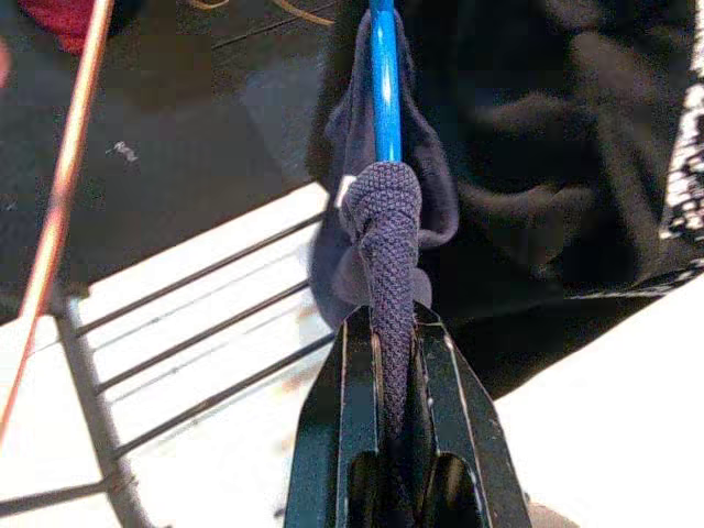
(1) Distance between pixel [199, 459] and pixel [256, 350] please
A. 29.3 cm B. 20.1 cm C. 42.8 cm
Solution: B
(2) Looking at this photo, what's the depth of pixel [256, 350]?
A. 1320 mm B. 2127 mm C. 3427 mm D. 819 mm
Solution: D
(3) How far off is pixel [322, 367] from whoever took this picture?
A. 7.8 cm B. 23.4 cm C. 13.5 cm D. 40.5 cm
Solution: A
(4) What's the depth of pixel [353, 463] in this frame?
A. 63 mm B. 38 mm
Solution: A
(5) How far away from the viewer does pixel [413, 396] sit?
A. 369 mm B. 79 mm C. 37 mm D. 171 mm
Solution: B
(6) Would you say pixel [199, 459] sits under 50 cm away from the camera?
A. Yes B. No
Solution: B
